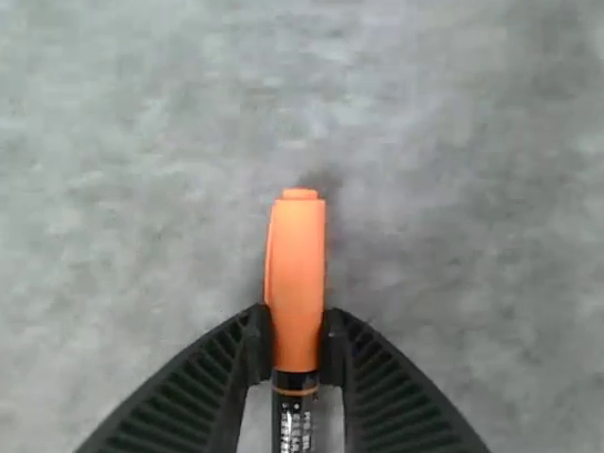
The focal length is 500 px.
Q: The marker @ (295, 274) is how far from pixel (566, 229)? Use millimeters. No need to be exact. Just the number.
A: 70
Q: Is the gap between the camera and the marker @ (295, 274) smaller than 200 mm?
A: yes
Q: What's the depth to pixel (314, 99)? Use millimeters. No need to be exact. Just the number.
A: 122
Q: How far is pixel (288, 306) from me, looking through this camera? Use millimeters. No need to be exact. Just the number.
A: 115
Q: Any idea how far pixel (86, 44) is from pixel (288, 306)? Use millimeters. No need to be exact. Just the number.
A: 76
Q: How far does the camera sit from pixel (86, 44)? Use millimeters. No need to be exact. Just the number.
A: 120
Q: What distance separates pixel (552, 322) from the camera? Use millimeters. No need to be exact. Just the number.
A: 125
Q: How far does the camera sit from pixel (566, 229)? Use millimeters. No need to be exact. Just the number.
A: 124
